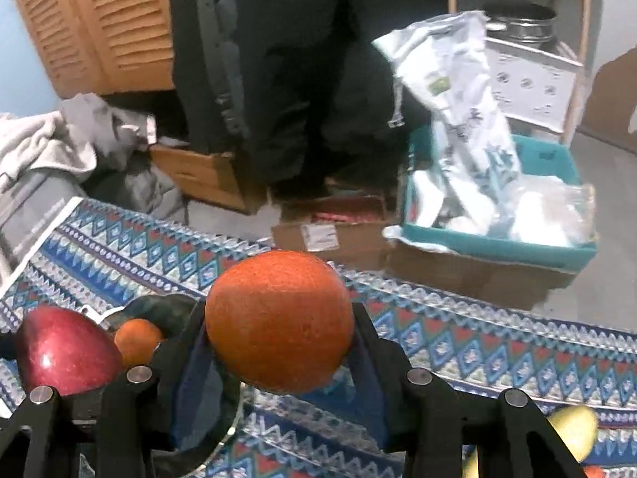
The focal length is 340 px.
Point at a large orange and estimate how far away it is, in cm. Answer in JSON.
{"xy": [279, 319], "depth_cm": 8.4}
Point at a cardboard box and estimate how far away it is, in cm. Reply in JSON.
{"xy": [358, 245], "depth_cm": 74.7}
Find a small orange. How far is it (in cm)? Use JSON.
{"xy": [135, 339], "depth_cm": 36.3}
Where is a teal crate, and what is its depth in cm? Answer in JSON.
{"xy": [542, 158], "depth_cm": 52.9}
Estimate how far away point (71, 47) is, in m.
0.791
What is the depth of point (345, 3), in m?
0.432
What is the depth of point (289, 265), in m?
0.094
